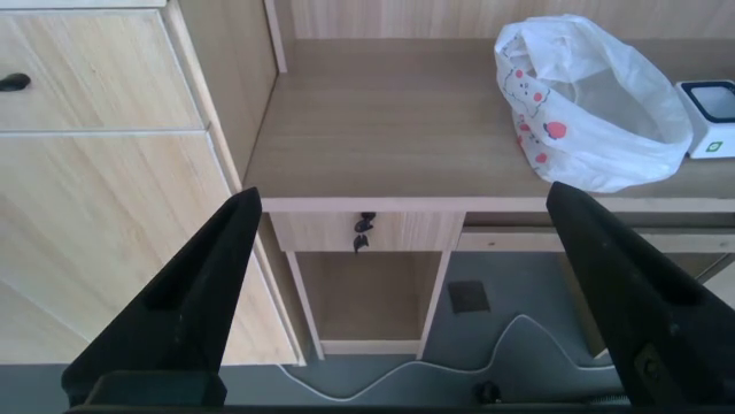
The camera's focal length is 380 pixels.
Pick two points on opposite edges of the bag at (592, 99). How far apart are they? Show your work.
True span ~ 24.3 cm
Opposite edges: (516, 126), (663, 75)
Span in pixels = sqrt((663 - 516)**2 + (126 - 75)**2) = 156 px
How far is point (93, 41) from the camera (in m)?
0.35
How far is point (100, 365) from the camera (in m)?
0.07
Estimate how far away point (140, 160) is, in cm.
45.4
